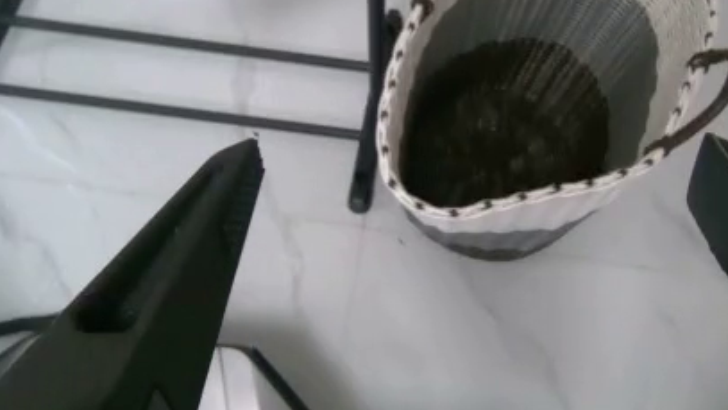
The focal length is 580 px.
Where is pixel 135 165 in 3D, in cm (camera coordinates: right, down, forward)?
(-39.0, -7.0, 104.7)

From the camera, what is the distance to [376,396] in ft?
3.016

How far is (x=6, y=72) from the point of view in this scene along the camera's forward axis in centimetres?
110.8

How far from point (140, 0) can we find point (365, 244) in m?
0.660

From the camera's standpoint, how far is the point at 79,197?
102.6cm

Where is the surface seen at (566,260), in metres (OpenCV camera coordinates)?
(0.349, 0.096, 0.973)

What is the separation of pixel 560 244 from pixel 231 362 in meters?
0.579

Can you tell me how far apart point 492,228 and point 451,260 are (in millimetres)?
345

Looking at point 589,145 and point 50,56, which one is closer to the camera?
point 589,145

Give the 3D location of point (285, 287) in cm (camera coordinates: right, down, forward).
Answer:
(-12.4, 13.2, 97.2)

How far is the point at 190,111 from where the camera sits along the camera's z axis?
107.6cm

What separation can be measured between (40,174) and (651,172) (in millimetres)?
1077

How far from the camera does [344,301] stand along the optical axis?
0.964 m

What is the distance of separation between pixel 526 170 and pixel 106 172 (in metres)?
0.727

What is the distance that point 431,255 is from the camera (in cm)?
98.2

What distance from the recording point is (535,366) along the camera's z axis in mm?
921

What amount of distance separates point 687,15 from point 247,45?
77.3 cm

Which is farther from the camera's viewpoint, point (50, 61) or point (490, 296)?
point (50, 61)

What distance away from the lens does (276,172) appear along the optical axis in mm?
1032

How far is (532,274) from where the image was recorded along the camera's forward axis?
3.172 feet

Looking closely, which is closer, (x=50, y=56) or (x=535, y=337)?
(x=535, y=337)
